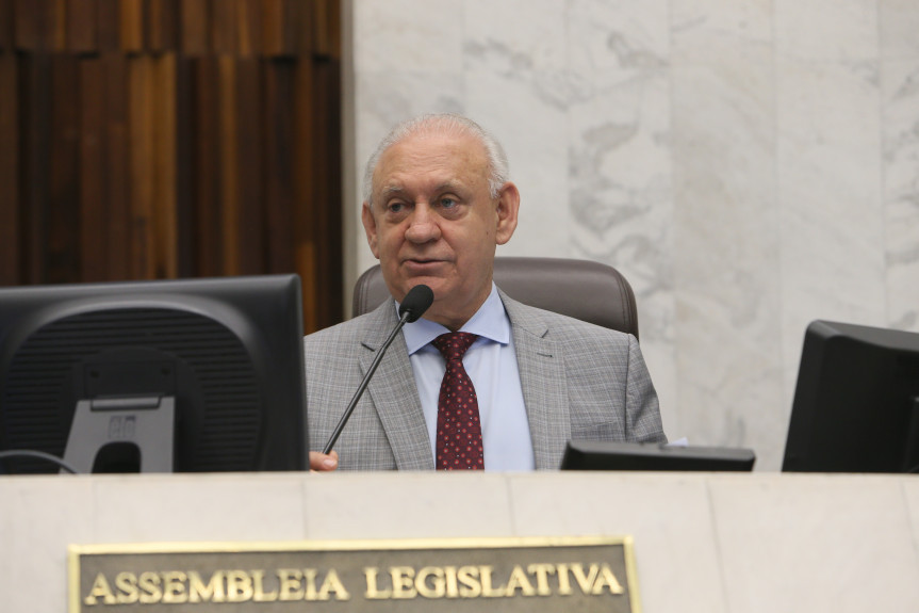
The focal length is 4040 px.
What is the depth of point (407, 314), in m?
4.475
